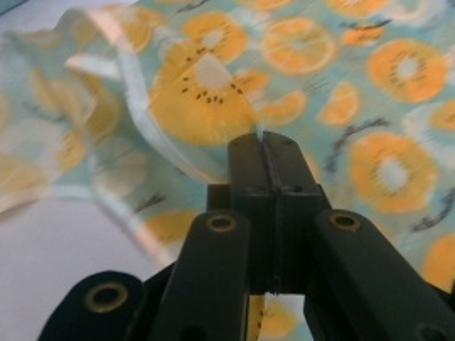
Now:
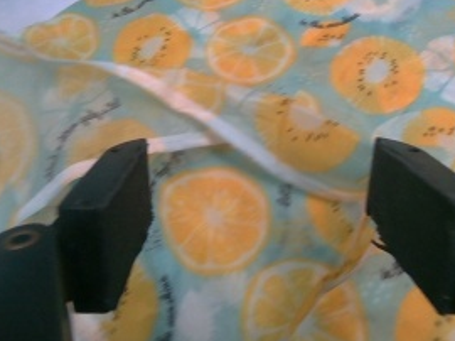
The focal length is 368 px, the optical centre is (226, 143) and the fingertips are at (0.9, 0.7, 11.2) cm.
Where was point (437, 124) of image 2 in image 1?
out of view
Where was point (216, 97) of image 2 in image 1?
[271, 83]
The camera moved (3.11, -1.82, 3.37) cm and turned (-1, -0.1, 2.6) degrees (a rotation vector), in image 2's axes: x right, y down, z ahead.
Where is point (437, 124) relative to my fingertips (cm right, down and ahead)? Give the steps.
In image 1: out of view, so can't triangulate
Depth ~ 17.3 cm
Right of the camera = (x - centre x) * depth / focal length = (437 - 226) * 17.3 / 368 = 9.9 cm
Down from the camera = (y - centre y) * depth / focal length = (124 - 143) * 17.3 / 368 = -0.9 cm
Offset = (right, down, depth) - fingertips = (9.9, -0.9, 17.3) - (0.9, 0.7, 11.2) = (9.0, -1.6, 6.1) cm
Between the fingers? no
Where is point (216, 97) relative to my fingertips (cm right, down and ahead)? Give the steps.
In image 1: (271, 83)
Lens distortion: small
Corrected for the turn = (271, 83) rotated by (1, 0.1, -2.6) degrees = (269, 74)
Disparity in x = 269 - 216 = 53 px
Pixels from centre = 269 - 226 = 43 px
Depth = (focal length * move right - pixels from centre * move ahead) / disparity = (368 * 3.11 - 43 * 3.37) / 53 = (1144.48 - 144.91) / 53 = 999.57 / 53 = 18.9 cm
Right of the camera = (x - centre x) * depth / focal length = (216 - 226) * 18.9 / 368 = -0.5 cm
Down from the camera = (y - centre y) * depth / focal length = (97 - 143) * 18.9 / 368 = -2.4 cm
Offset = (right, down, depth) - fingertips = (-0.5, -2.4, 18.9) - (0.9, 0.7, 11.2) = (-1.4, -3.1, 7.7) cm
Between the fingers? no
